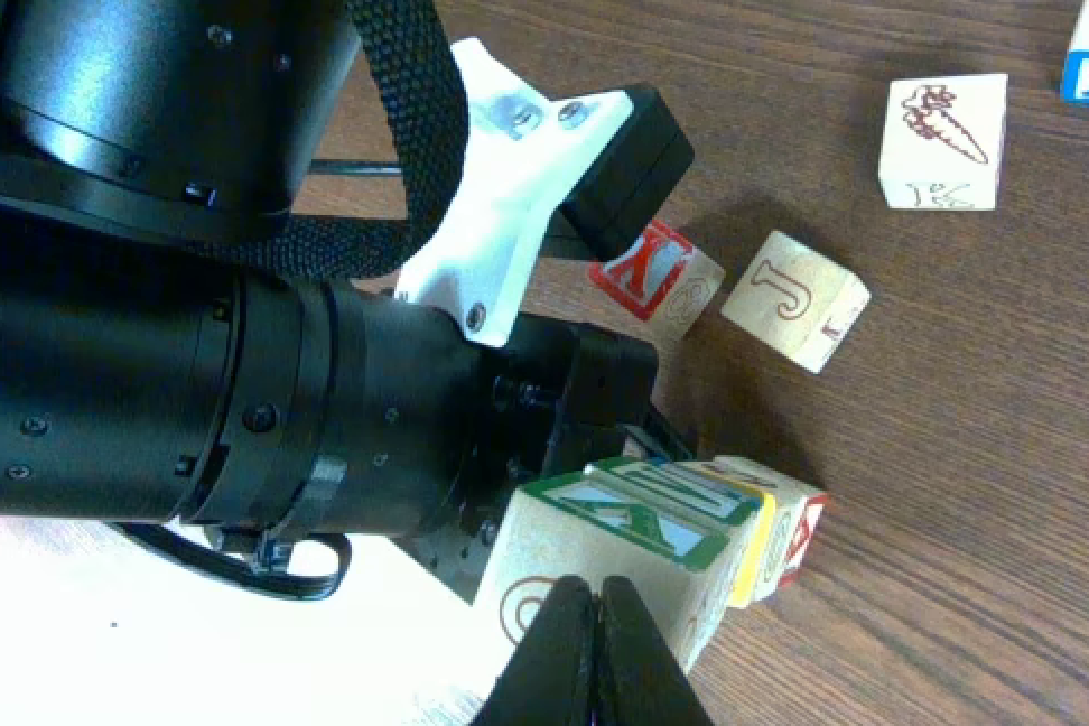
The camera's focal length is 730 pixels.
(1) Considering the location of the light-wood block at pixel (801, 296), what displacement along the camera's left/right, up/down and forward/back would the reddish sketch at pixel (928, 117) need to reach it?
Solution: Left 0.034 m, down 0.050 m, forward 0.009 m.
(2) Is the light-wood block at pixel (801, 296) too wide for the jaws at an opening of 0.02 m? Reply YES or NO.
Solution: YES.
